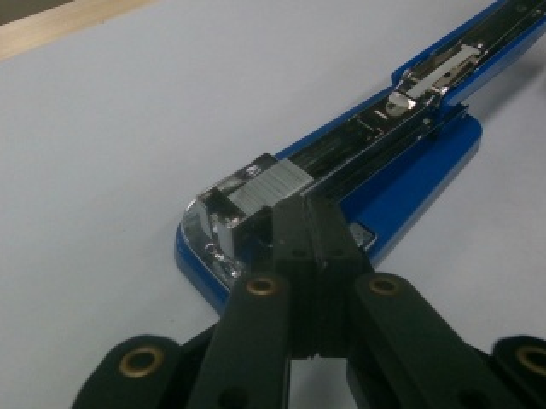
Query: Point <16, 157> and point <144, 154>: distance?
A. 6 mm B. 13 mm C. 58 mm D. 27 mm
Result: C
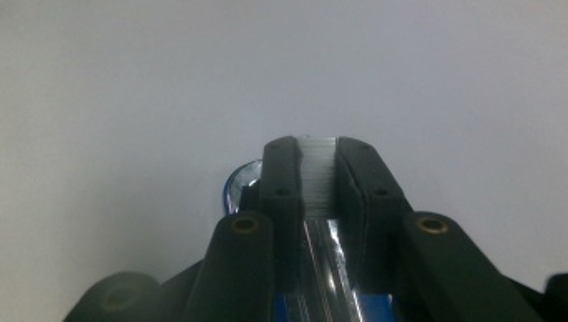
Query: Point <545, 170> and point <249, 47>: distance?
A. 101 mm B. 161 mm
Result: B
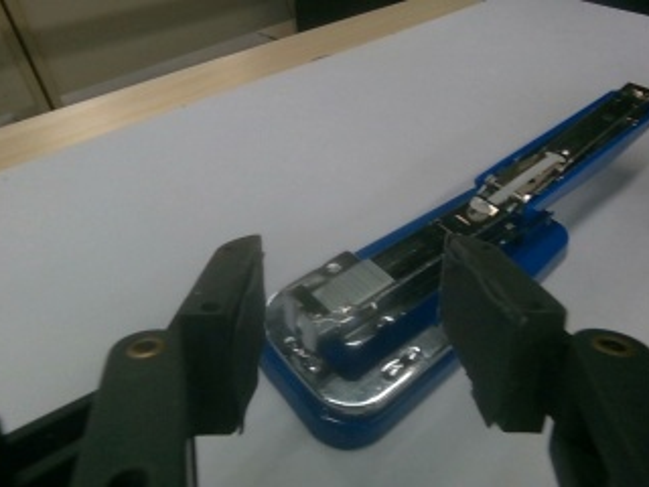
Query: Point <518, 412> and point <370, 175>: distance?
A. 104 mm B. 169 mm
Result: B
